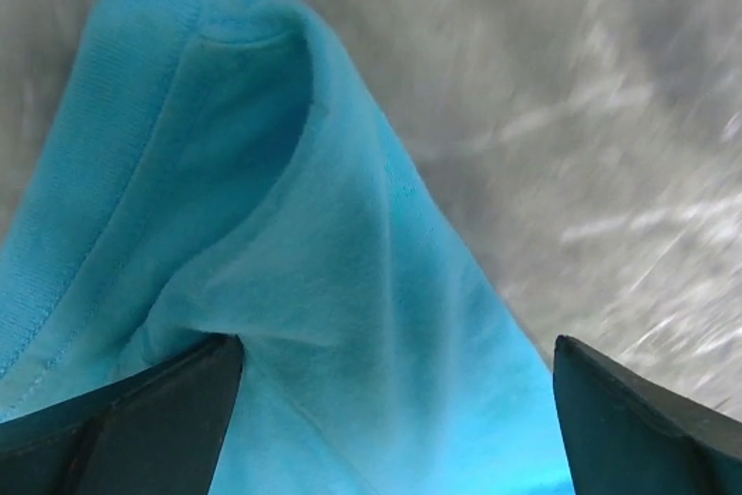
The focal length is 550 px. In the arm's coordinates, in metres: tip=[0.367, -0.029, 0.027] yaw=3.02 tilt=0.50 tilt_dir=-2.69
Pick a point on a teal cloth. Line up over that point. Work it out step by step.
Teal cloth: at (226, 185)
Going straight down, the gripper lands at: (382, 330)
Error right in the picture ≈ -0.033 m
Error up in the picture ≈ 0.047 m
Picture right, in the arm's axes = (cos(yaw), sin(yaw)) = (cos(3.02), sin(3.02)) = (-0.993, 0.121)
Picture up, in the arm's axes = (-sin(yaw), cos(yaw)) = (-0.121, -0.993)
Move = error right × picture right + error up × picture up = -0.033 × (-0.993, 0.121) + 0.047 × (-0.121, -0.993) = (0.027, -0.051) m
Goal = tip + move = (0.367, -0.029) + (0.027, -0.051) = (0.394, -0.080) m
Length of the move = √(0.027² + (-0.051)²) = 0.058 m
Lined up before the move (within 0.02 m)? 0.058 ≥ 0.02, so no
